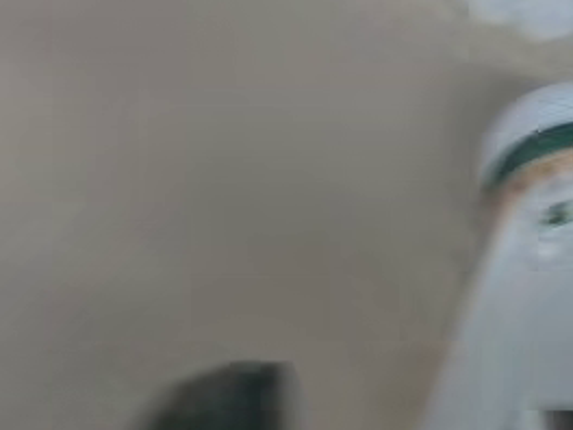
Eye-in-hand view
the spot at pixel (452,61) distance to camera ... 7.2 inches
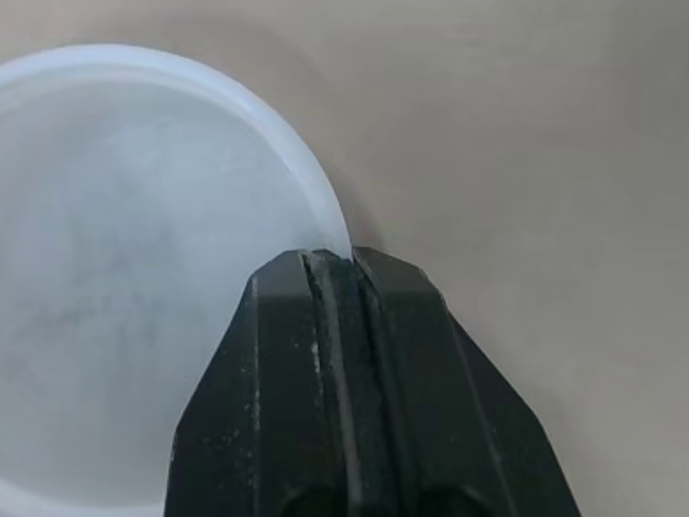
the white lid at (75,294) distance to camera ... 4.0 inches
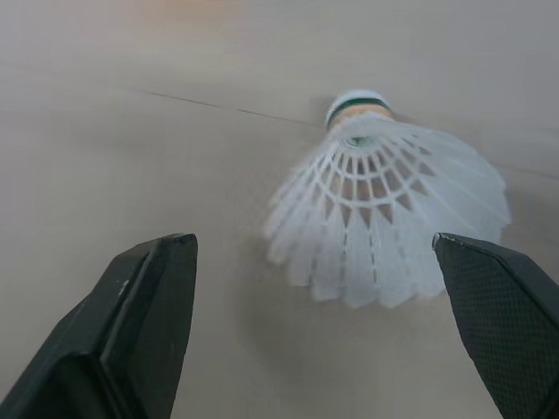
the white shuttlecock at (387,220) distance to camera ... 5.7 inches
